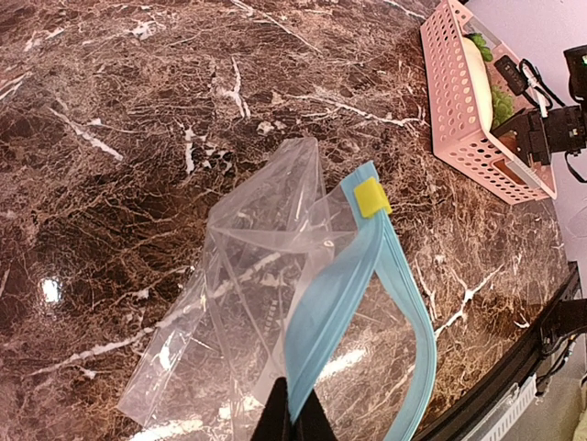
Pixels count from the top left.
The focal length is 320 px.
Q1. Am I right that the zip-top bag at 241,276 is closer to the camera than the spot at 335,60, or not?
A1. Yes

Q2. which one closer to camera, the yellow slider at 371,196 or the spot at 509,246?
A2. The yellow slider at 371,196, I think.

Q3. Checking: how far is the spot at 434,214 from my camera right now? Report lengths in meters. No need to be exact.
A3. 0.32 meters from the camera.

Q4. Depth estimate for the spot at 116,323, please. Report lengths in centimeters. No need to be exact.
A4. 19 centimeters or so.

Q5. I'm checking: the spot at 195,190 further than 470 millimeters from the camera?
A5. No

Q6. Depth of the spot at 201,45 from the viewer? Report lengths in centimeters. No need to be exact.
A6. The camera is 26 centimeters from the spot at 201,45.

